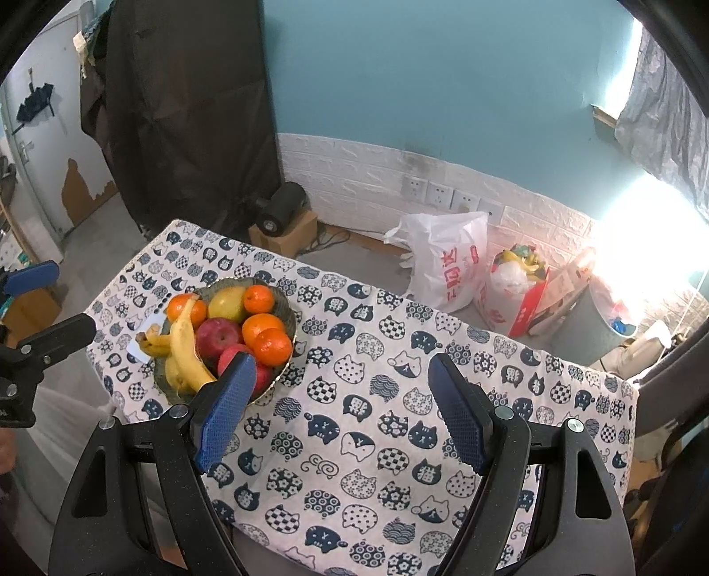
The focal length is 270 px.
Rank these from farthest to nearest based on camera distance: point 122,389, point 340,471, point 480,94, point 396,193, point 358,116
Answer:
point 396,193
point 358,116
point 480,94
point 122,389
point 340,471

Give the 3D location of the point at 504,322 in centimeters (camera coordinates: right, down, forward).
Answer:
(47.7, 10.5, 69.8)

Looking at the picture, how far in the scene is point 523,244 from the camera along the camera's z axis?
70.5 cm

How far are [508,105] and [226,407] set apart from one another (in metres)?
0.814

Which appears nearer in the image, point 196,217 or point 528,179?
point 528,179

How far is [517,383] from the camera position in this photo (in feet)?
1.100

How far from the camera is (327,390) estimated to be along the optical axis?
0.340m

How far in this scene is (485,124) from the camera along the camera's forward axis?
57.2 cm

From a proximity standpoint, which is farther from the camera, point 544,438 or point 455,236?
point 455,236

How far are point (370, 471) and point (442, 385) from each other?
26.5 centimetres

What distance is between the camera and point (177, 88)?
1.593 ft

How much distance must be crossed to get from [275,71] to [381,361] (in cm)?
97.2

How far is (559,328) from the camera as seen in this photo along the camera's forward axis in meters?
0.728

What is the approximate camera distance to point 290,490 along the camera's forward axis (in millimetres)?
256

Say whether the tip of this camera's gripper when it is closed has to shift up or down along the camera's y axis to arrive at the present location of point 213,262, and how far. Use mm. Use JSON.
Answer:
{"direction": "up", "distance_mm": 89}

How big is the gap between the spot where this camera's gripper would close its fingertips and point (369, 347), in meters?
0.260

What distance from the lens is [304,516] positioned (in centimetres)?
23.6

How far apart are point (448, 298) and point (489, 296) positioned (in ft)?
0.455

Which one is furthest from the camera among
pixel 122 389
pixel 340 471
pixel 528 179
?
pixel 528 179

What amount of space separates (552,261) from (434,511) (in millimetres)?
847

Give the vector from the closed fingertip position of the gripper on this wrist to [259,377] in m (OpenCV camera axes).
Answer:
(-0.107, 0.078, 0.193)

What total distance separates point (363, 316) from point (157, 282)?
46.6 cm

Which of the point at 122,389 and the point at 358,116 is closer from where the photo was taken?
the point at 122,389

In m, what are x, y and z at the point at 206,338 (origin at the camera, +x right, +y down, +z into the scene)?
(-0.195, 0.074, 0.353)

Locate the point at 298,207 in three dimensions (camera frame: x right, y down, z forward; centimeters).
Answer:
(-17.2, -31.3, 103.7)

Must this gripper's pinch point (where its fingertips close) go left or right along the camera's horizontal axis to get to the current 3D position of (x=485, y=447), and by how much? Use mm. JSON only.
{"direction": "right", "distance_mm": 41}

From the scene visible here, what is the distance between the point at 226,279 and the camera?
451 millimetres
